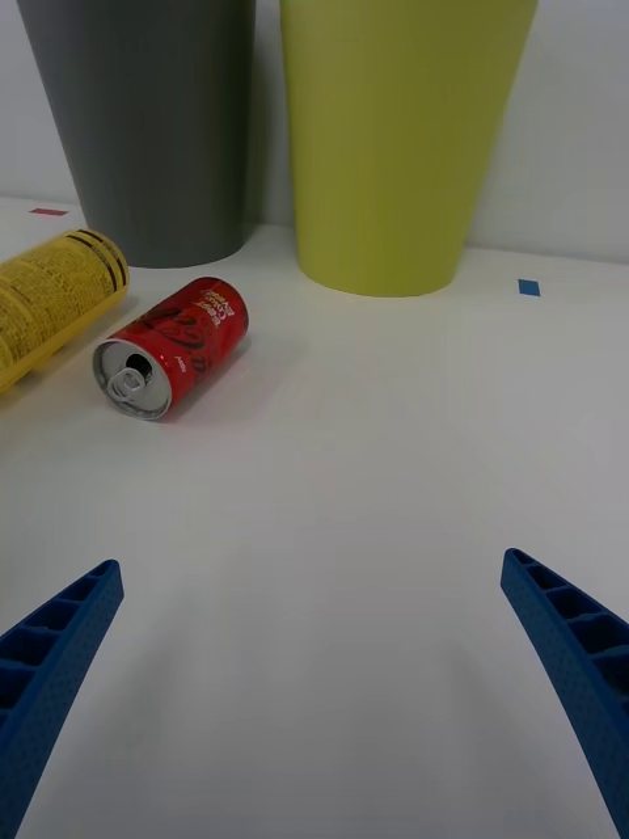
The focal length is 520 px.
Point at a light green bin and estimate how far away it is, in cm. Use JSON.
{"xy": [400, 133], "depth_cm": 37.0}
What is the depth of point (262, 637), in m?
0.202
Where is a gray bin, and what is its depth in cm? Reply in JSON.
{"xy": [146, 119], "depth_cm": 40.7}
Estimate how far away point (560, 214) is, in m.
0.544
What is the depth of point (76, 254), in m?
0.359
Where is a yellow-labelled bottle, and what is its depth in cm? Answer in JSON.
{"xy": [50, 304], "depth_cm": 32.6}
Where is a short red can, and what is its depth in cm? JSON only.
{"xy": [174, 344], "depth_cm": 29.3}
